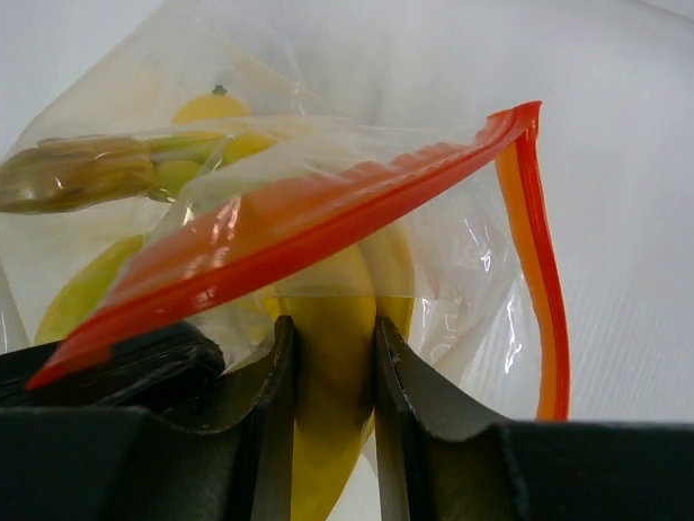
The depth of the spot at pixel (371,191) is 9.7 centimetres.
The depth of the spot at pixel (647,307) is 25.2 centimetres.
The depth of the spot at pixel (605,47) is 24.4 centimetres.
